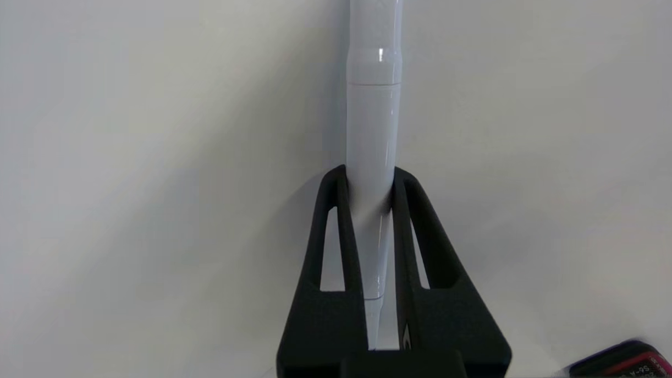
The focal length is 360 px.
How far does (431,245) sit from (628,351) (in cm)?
14.5

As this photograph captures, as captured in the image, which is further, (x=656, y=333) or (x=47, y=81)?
(x=656, y=333)

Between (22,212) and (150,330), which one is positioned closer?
(22,212)

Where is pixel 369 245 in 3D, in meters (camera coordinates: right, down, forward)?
(0.011, 0.019, 0.120)

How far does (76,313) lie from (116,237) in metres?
0.057

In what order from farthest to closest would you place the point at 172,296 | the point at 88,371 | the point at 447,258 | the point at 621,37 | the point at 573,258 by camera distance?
the point at 88,371
the point at 172,296
the point at 573,258
the point at 621,37
the point at 447,258

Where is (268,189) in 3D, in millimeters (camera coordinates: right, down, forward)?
(-27, 0, 142)

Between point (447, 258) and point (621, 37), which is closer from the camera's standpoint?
point (447, 258)

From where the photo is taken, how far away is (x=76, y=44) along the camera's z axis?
12.3 centimetres

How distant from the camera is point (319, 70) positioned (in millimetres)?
121

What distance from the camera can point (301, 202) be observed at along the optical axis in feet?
0.469

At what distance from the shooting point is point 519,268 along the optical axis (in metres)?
0.150

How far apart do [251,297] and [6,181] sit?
11.1 centimetres

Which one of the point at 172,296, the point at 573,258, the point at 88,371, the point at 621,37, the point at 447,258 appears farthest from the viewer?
the point at 88,371

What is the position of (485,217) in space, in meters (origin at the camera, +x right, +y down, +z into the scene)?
(0.061, 0.012, 0.141)

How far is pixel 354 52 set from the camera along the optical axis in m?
0.101

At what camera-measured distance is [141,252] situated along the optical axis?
0.523 feet

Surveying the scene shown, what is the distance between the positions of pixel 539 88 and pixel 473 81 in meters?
0.023

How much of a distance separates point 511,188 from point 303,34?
0.311 feet

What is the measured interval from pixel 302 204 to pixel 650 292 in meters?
0.157

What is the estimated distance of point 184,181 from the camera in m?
0.143

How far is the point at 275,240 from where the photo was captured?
0.151 m

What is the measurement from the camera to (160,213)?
0.150 metres
